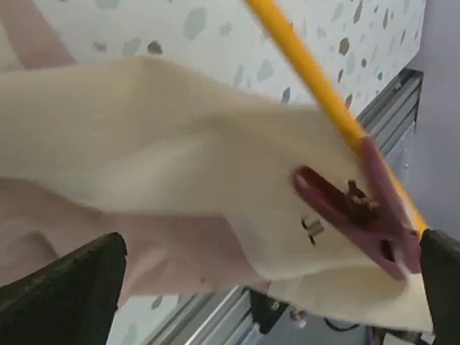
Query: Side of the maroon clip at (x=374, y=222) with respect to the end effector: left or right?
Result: To line up with the maroon clip at (x=374, y=222), the gripper must shift right.
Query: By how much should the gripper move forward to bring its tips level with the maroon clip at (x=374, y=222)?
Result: For the fingertips to be even with the maroon clip at (x=374, y=222), the arm must advance 9 mm.
